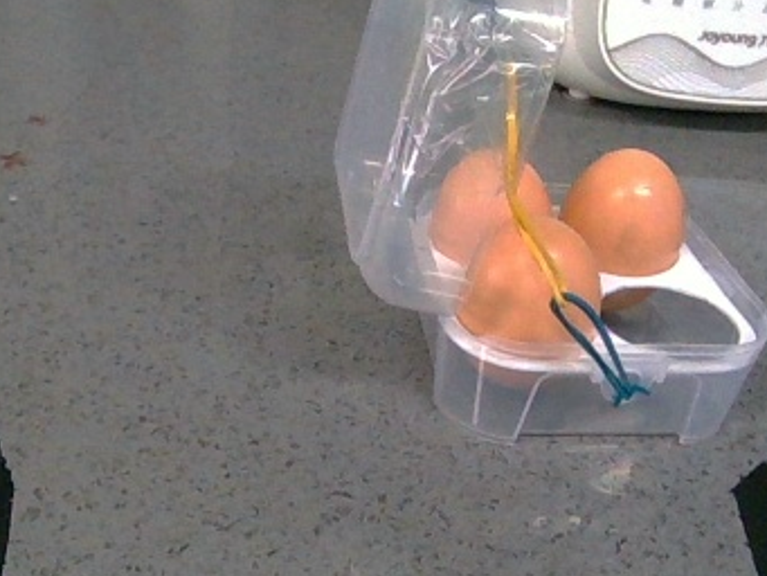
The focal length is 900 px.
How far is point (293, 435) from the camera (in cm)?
26.4
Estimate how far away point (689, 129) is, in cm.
49.6
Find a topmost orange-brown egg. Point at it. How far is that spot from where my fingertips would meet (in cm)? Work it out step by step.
Where the fingertips would meet: pixel (375, 473), depth ≈ 10.2 cm
Topmost orange-brown egg: pixel (624, 203), depth ≈ 28.8 cm
Forward = object depth - fingertip depth = 28.8 - 10.2 = 18.6 cm
Right of the fingertips ≈ 9.6 cm
Down from the fingertips ≈ -4.7 cm
Total distance = sqrt(forward^2 + right^2 + down^2) = sqrt(18.6^2 + 9.6^2 + (-4.7)^2) = 21.5 cm
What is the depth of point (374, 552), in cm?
22.9
